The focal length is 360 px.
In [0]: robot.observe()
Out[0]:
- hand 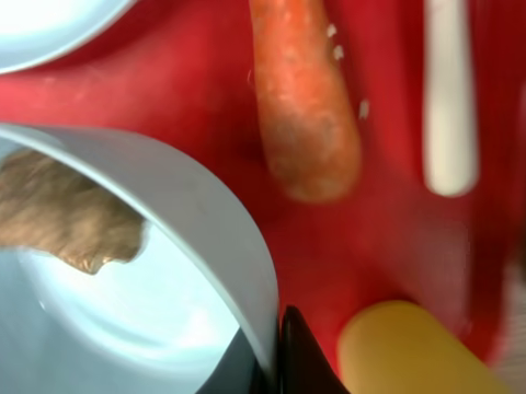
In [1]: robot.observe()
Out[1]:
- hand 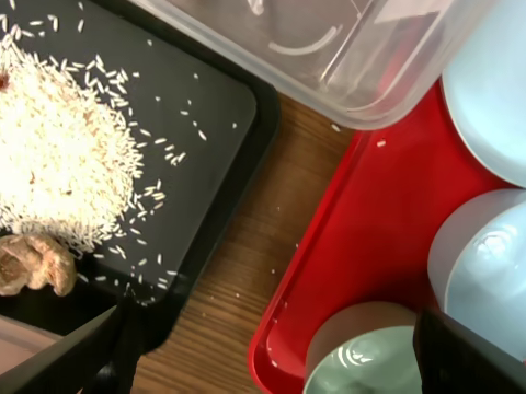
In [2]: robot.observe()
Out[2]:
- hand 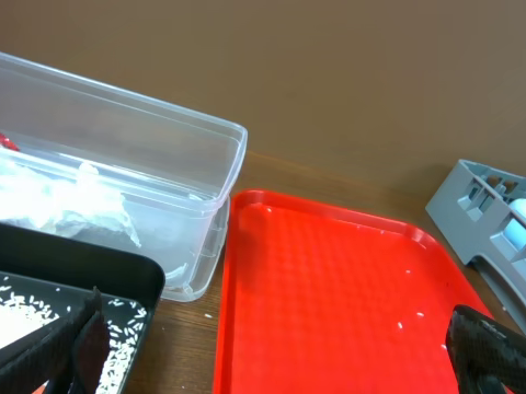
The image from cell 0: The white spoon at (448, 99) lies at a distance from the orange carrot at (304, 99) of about 6.8 cm.
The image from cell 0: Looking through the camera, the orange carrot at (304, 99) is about 11.9 cm away.
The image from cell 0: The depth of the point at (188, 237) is 7.0 cm.
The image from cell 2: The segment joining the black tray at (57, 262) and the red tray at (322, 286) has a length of 24.2 cm.
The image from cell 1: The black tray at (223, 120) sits 21.5 cm from the camera.
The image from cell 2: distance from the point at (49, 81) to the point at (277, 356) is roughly 36.3 cm
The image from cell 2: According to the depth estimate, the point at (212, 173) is 43.3 cm from the camera.
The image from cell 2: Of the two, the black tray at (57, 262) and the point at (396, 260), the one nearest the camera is the black tray at (57, 262).
